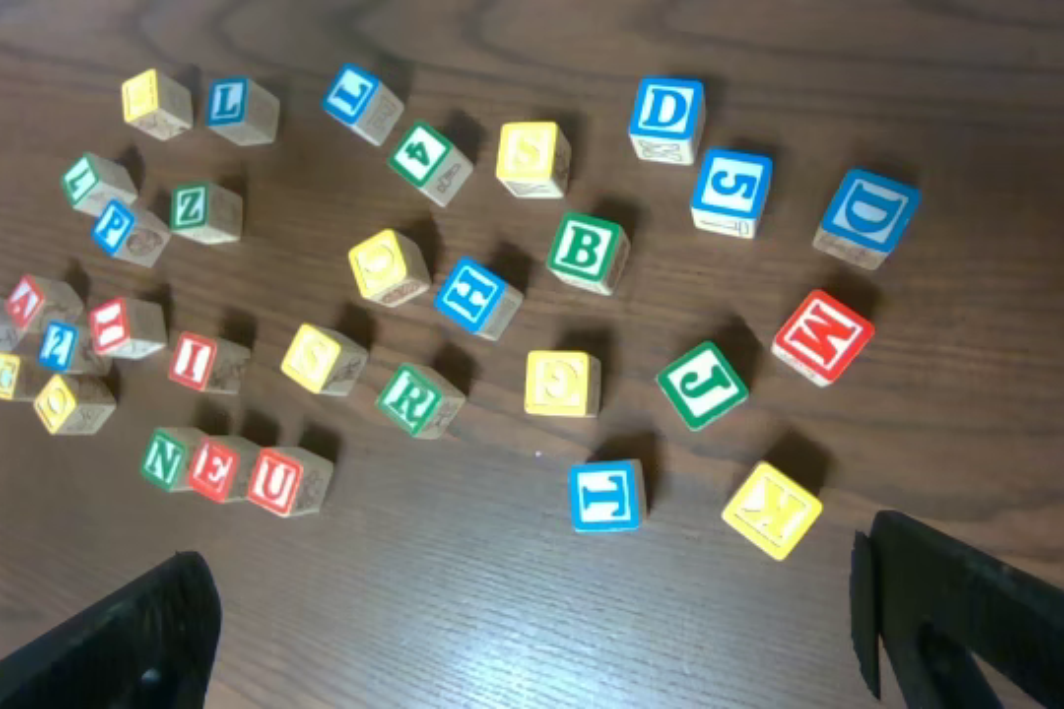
Q1. To shift a digital zoom from framing the green cube at pixel <588, 258> to framing the yellow cube at pixel <771, 513>, which horizontal direction must the view pan in the image, left or right?
A1. right

Q2. Looking at a transparency of this image from the side where it reads correctly, is the yellow cube at pixel <771, 513> to the right or left?
A2. right

Q3. From which side should air be blown at the blue cube at pixel <731, 188> to move it away from the photo's middle, right or left?
A3. left

